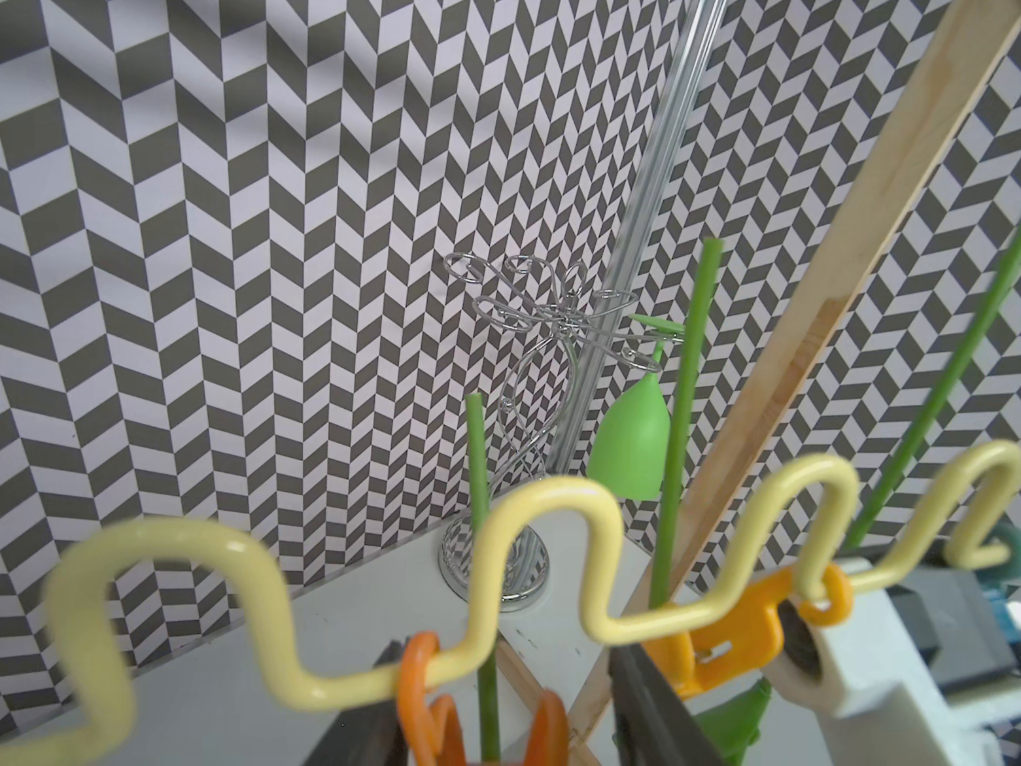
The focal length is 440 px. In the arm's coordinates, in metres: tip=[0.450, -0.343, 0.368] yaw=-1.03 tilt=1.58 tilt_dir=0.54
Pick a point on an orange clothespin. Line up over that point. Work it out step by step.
Orange clothespin: at (428, 718)
Where the gripper would land: (489, 655)
Offset right in the image ≈ -0.013 m
Offset up in the image ≈ -0.019 m
Image right, in the arm's axes = (cos(yaw), sin(yaw)) = (cos(-1.03), sin(-1.03)) = (0.515, -0.857)
Image up, in the arm's axes = (-sin(yaw), cos(yaw)) = (0.857, 0.515)
Move = offset right × image right + offset up × image up = -0.013 × (0.515, -0.857) + (-0.019) × (0.857, 0.515) = (-0.023, 0.001) m
New position = tip + move = (0.450, -0.343) + (-0.023, 0.001) = (0.427, -0.342) m
Length of the move = √((-0.023)² + 0.001²) = 0.023 m
Lined up before the move (within 0.02 m)? 0.023 ≥ 0.02, so no
